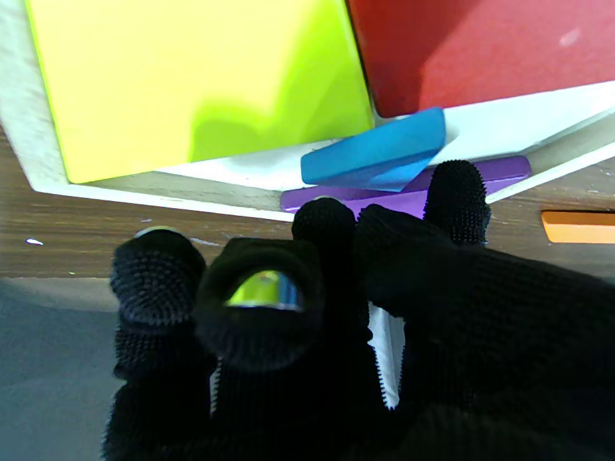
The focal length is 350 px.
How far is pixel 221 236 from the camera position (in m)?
0.217

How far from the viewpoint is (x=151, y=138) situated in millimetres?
87

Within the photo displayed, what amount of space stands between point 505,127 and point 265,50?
0.279 ft

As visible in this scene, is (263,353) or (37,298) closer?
(263,353)

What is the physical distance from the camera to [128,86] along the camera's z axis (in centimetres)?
7.0

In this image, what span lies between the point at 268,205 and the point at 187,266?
6.3cm

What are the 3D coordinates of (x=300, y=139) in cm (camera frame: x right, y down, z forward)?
(-0.2, -2.3, 8.8)

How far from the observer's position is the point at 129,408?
0.090 meters

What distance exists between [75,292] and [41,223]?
0.580 feet

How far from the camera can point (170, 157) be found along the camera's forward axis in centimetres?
9.4

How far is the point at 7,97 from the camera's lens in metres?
0.072

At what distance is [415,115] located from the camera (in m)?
0.084

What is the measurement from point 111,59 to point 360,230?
0.067 m

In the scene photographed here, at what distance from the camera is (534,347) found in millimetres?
57

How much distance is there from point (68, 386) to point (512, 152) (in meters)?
0.383

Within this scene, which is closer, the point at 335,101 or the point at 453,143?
the point at 335,101

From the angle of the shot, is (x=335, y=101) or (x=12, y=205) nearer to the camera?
(x=335, y=101)

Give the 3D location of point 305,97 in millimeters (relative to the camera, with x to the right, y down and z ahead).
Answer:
(0, -28, 75)

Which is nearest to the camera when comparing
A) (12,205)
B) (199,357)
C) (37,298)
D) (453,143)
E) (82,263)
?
(199,357)

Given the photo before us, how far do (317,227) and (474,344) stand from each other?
51 millimetres

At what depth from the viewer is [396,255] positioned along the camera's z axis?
83 millimetres

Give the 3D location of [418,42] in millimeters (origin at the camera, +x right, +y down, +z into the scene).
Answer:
(20, -34, 62)

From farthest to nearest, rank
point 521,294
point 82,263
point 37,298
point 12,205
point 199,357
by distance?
point 37,298
point 82,263
point 12,205
point 199,357
point 521,294
